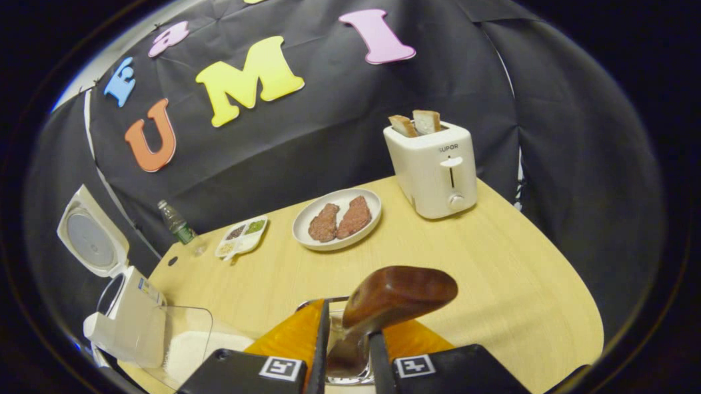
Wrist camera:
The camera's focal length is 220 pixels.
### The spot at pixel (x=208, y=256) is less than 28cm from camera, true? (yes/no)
no

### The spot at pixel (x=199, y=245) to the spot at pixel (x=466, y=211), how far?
approximately 73.8cm

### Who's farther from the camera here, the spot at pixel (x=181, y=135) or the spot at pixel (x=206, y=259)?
the spot at pixel (x=181, y=135)

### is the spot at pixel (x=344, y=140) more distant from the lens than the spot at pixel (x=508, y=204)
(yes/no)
yes

